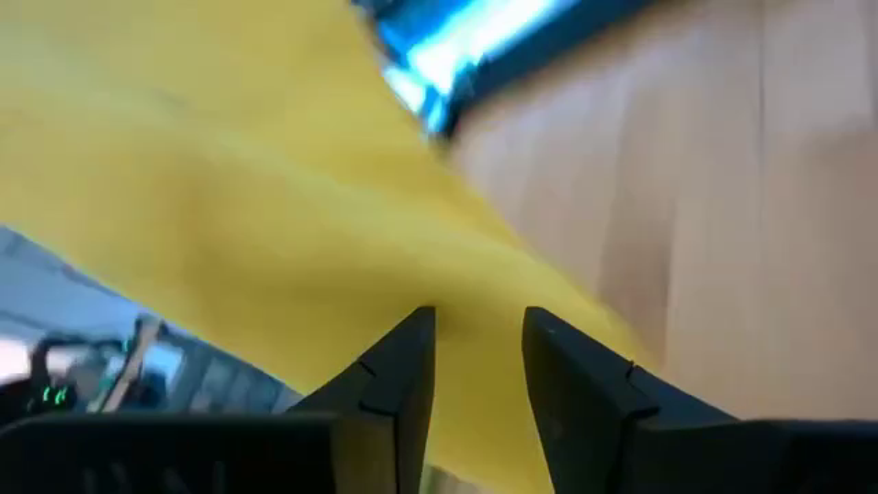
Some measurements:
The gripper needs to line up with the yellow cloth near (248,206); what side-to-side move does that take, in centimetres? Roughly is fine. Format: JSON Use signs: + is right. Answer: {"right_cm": -6}
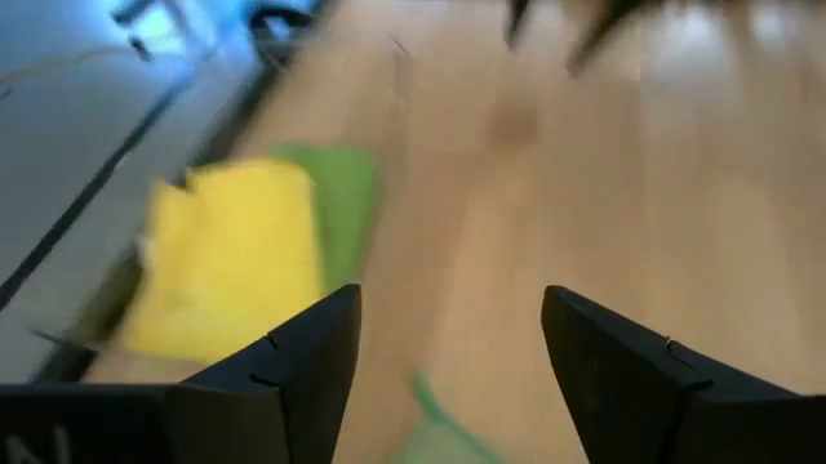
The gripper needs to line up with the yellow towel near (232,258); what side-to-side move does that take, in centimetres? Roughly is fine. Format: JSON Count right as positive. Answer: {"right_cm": -13}
